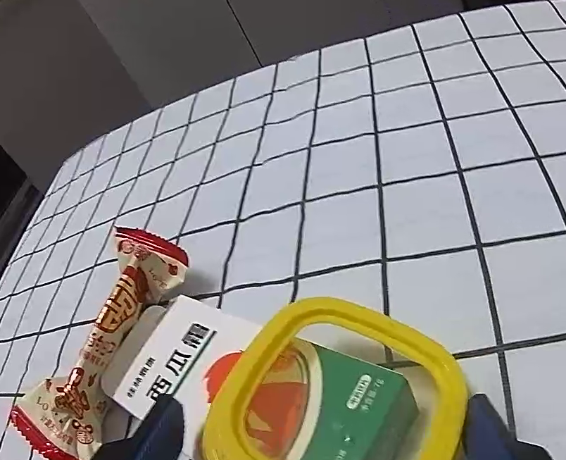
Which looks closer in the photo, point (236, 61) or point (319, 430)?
point (319, 430)

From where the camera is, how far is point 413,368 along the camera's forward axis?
0.135 metres

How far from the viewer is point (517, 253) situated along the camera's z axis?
0.149m

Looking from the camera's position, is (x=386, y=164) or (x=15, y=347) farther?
(x=15, y=347)

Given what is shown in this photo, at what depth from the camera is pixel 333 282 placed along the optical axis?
0.178 m

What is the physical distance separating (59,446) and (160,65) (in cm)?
114.0

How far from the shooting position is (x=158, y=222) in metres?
0.276

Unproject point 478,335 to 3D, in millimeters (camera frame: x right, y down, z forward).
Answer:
(67, 35, 133)

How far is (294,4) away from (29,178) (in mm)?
714

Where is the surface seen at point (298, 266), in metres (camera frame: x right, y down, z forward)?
(0.007, 0.016, 0.192)

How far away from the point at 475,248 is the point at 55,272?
0.294m

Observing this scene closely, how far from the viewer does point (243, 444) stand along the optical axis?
101 mm

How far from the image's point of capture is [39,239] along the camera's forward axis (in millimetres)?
367

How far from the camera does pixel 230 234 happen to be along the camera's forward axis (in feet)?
0.757

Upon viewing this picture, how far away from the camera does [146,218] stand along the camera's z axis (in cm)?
28.8

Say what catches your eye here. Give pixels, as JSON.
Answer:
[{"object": "yellow-rimmed clear lid", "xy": [336, 428]}]

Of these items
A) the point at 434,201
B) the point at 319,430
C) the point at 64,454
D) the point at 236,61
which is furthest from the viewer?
the point at 236,61

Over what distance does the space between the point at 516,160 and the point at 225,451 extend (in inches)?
6.93
